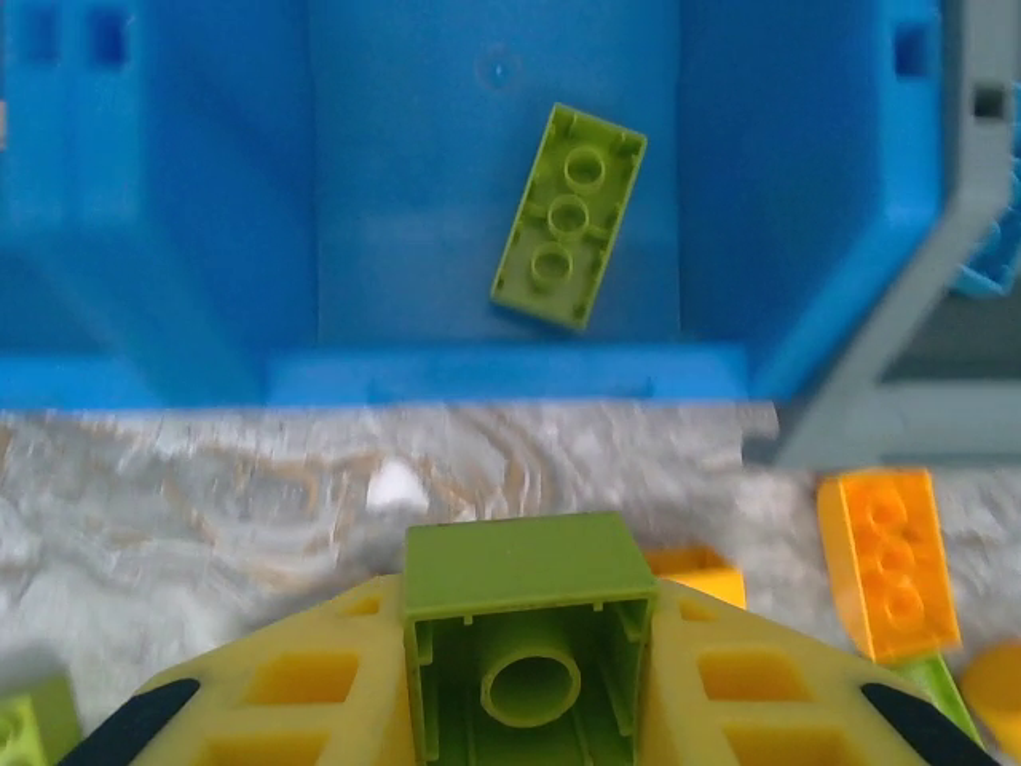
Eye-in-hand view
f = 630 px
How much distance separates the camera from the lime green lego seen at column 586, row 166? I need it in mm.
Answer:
198 millimeters
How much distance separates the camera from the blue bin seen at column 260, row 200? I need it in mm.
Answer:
159 millimeters
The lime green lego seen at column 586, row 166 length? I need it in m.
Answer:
0.064 meters
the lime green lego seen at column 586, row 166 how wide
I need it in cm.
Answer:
3.1 centimeters
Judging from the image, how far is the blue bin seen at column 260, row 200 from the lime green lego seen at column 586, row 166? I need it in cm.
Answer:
9.8 centimeters
